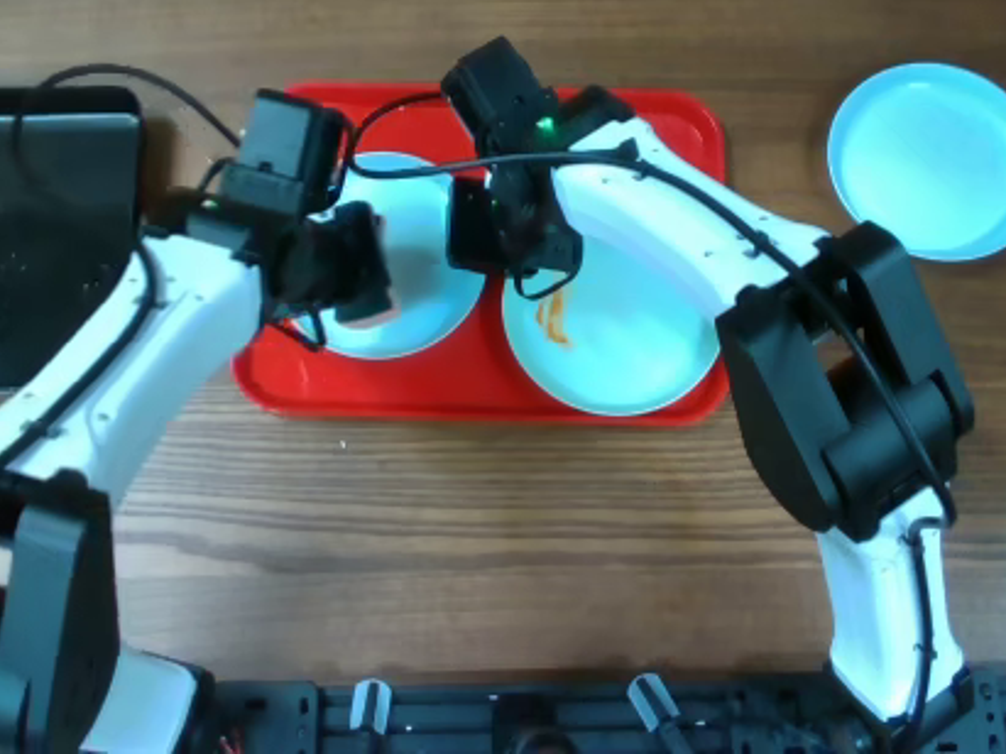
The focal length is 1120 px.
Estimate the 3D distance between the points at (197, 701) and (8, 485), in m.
0.298
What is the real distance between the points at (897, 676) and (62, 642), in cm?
46.0
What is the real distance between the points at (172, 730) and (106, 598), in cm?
24.0
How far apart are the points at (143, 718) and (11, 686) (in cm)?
20.4
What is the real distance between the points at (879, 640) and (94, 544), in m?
0.424
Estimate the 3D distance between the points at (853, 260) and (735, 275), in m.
0.053
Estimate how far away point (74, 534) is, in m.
0.420
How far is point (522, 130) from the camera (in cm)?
67.8
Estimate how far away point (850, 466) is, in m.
0.515
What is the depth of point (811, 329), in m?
0.545
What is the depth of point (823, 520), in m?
0.526
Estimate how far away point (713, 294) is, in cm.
54.6
